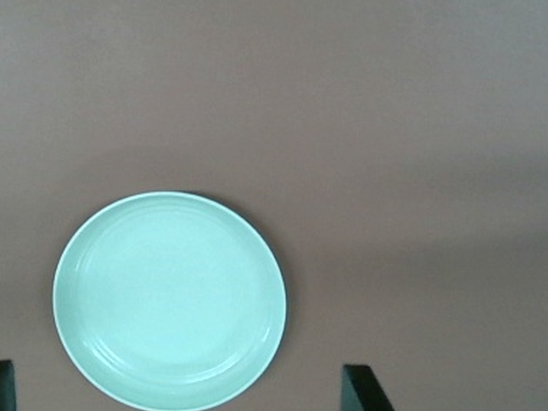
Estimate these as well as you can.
How far into the scene is the point at 55,121, counting from the camera?
A: 855 millimetres
B: 1604 millimetres
C: 455 millimetres
C
Judging by depth only, is the point at 296,397 nearer to the viewer than the point at 222,9?
A: No
B: Yes
A
Depth of the point at 284,84 from the viewer?
A: 455 millimetres
B: 43 millimetres
C: 208 millimetres
D: 95 millimetres
A
